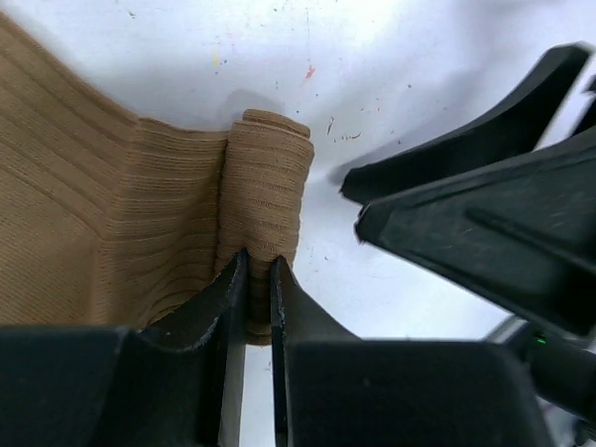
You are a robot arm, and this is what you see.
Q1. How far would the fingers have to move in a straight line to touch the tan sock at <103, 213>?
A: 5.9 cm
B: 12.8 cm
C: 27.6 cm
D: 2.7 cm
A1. A

